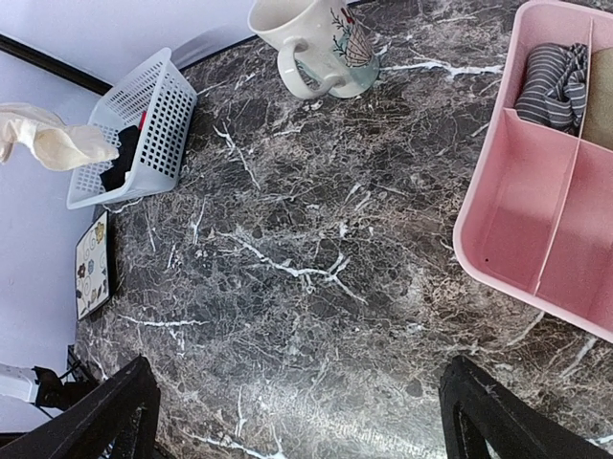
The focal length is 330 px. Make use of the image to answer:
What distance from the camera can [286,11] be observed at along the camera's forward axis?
0.952ft

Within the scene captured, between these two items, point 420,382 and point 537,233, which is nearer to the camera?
point 537,233

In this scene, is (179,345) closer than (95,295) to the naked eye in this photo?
Yes

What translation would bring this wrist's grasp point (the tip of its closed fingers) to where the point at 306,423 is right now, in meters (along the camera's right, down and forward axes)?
(0.009, 0.151, 0.209)

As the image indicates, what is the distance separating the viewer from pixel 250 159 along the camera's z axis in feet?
1.411

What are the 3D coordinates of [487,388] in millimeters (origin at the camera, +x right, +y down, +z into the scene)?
(50, 42, 69)

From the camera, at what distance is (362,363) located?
287 millimetres

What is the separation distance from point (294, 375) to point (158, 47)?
2.221 feet

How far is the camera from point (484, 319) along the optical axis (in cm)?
23.5

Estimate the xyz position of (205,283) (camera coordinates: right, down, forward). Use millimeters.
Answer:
(-125, 73, 429)

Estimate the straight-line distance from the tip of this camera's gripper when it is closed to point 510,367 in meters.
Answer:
0.218

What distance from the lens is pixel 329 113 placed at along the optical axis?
0.372 metres

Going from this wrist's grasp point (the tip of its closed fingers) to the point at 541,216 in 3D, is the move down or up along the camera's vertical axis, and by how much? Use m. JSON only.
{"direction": "up", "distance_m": 0.063}

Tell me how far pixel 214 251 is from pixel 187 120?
246mm

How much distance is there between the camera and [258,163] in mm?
419

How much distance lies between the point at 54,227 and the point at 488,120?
92.8 centimetres

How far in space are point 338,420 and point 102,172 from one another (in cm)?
69.0

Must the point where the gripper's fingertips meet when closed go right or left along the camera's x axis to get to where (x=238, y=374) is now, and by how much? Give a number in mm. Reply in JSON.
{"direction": "left", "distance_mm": 73}

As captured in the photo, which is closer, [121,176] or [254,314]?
[254,314]

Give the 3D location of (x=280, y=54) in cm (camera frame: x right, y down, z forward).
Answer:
(-1.5, -15.1, 25.7)

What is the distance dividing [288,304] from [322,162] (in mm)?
162

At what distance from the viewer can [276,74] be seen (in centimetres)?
44.2

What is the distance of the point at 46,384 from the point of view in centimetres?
47.4

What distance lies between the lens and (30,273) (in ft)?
2.105

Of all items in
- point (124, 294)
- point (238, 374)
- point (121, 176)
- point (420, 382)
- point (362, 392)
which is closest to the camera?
point (420, 382)

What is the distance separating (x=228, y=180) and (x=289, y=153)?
0.344 feet

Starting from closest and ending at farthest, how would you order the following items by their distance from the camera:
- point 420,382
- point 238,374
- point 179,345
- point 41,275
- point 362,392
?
point 420,382 → point 362,392 → point 238,374 → point 179,345 → point 41,275
